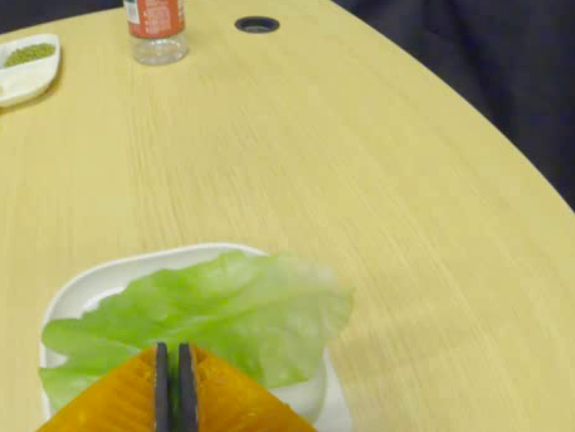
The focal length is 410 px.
Of point (43, 34) and point (384, 25), the one farther from the camera is point (384, 25).
Of point (122, 217) and point (473, 58), the one farther from the camera is point (473, 58).
Of point (407, 270) and point (330, 393), the one farther from the camera is point (407, 270).
